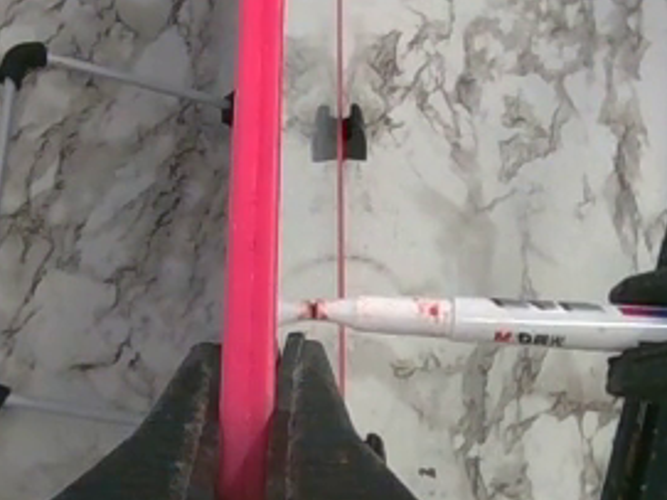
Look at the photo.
Tell me which of the surface at (43, 318) and the surface at (380, 259) sits nearer to the lens. The surface at (43, 318)
Which is nearest the camera out of the surface at (291, 225) and the surface at (3, 282)? The surface at (3, 282)
Where along the depth axis is the surface at (532, 107), counting from the camera? 0.630 m
The surface at (291, 225) and the surface at (380, 259): distance? 0.049 m
